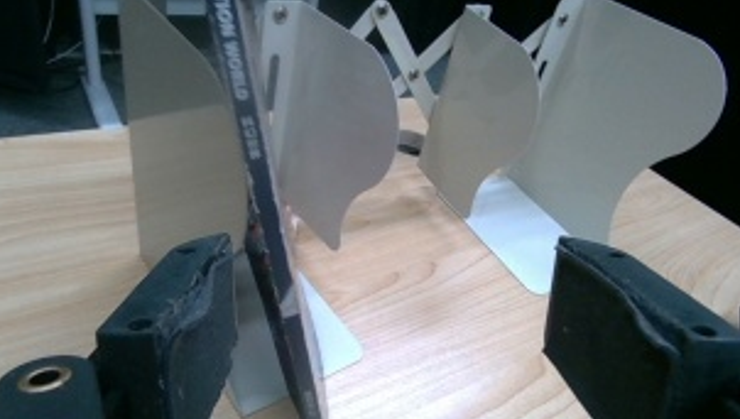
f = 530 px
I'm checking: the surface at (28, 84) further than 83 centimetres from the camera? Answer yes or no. yes
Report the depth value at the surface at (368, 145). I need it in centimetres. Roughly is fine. 29 centimetres, roughly.
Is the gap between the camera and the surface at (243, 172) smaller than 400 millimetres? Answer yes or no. yes
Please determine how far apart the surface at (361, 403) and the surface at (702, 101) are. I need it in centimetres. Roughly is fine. About 29 centimetres apart.
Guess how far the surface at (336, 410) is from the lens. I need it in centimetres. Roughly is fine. About 28 centimetres from the camera.
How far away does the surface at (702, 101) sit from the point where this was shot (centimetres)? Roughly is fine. The surface at (702, 101) sits about 36 centimetres away.
